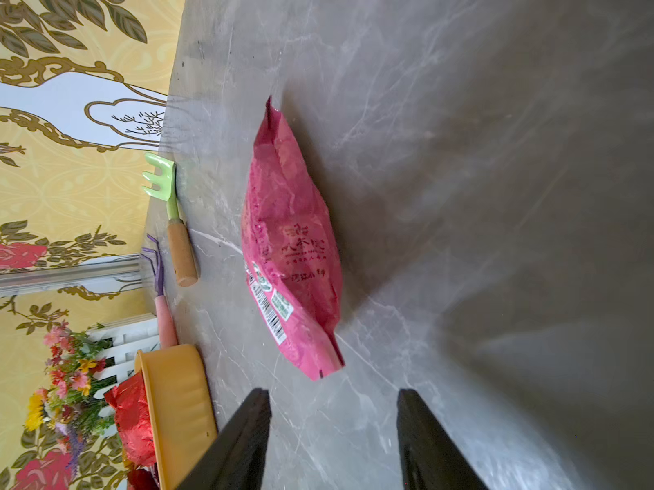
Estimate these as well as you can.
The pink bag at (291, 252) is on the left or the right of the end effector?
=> left
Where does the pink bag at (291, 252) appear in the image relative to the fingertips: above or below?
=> above
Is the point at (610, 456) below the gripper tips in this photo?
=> yes
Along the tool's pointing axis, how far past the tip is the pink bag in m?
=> 0.036 m
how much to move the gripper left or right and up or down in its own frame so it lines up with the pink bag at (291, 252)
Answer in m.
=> left: 0.016 m, then up: 0.036 m
